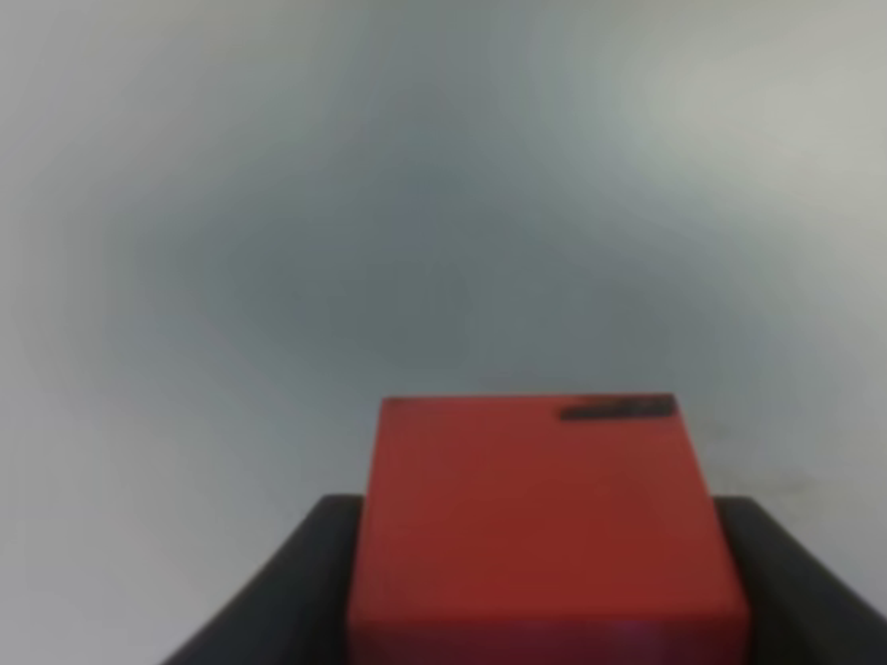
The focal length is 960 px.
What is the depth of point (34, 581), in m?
0.237
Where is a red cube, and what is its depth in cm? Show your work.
Pixel: (543, 535)
Edges: (360, 533), (720, 533)
Apparent size = 720 - 360 = 360 px
Real size ≈ 4.0 cm
Depth = focal length * real size / apparent size = 960 * 4.0 / 360 = 10.7 cm
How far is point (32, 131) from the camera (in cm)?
20.6
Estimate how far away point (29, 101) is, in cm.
20.4
